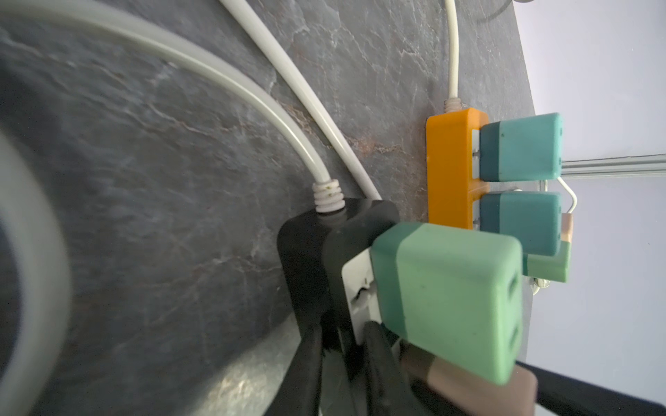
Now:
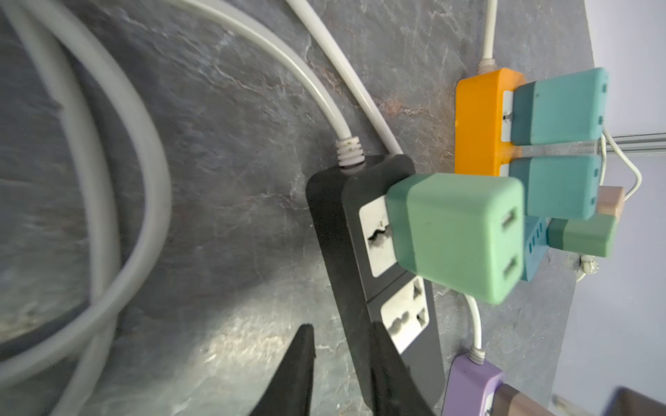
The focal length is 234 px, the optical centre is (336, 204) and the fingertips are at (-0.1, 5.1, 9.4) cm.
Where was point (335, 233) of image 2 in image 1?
[312, 294]
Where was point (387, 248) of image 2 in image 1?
[372, 307]
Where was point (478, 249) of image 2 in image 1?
[486, 324]
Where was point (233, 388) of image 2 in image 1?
out of view
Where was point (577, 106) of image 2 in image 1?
[539, 147]
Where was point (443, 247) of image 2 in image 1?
[441, 316]
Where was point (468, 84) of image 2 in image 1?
[438, 121]
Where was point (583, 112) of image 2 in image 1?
[546, 153]
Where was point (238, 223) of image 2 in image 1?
[181, 302]
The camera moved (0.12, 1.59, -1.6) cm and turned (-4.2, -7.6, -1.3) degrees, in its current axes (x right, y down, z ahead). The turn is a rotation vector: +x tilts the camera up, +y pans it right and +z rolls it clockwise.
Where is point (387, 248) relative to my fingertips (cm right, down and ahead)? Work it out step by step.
Match in image 1: (372, 307)
Lens distortion: small
Corrected for the turn = (372, 307) rotated by (4.2, 7.6, 1.3) degrees = (401, 291)
Shift in y = 291 - 248 = 43 px
Pixels from centre = 291 - 204 = 87 px
Depth = (focal length * move down - pixels from centre * move ahead) / shift = (234 * 1.59 - 87 * (-1.6)) / 43 = (372.06 - (-139.2)) / 43 = 511.26 / 43 = 11.9 cm
Right of the camera = (x - centre x) * depth / focal length = (387 - 336) * 11.9 / 234 = 2.6 cm
Down from the camera = (y - centre y) * depth / focal length = (248 - 204) * 11.9 / 234 = 2.2 cm
From the fingertips = (right, down, depth) - fingertips = (2.6, 2.2, 11.9) - (-0.1, 5.1, 9.4) = (2.7, -2.9, 2.5) cm
Between the fingers? no
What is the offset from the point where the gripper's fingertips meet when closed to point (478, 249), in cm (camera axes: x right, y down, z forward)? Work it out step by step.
Match in image 1: (486, 324)
Lens distortion: small
Corrected for the turn = (486, 324) rotated by (4.2, 7.6, 1.3) degrees = (524, 318)
Shift in y = 318 - 249 = 69 px
Pixels from centre = 318 - 204 = 114 px
Depth = (focal length * move down - pixels from centre * move ahead) / shift = (234 * 1.59 - 114 * (-1.6)) / 69 = (372.06 - (-182.4)) / 69 = 554.46 / 69 = 8.0 cm
Right of the camera ≈ 4.8 cm
Down from the camera ≈ 1.4 cm
From the fingertips = (right, down, depth) - fingertips = (4.8, 1.4, 8.0) - (-0.1, 5.1, 9.4) = (4.9, -3.7, -1.4) cm
Between the fingers? no
